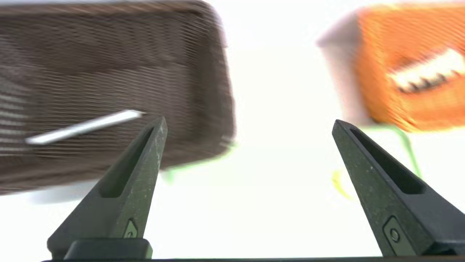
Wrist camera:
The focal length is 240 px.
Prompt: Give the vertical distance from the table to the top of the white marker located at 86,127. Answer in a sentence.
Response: It reaches 1.5 cm.

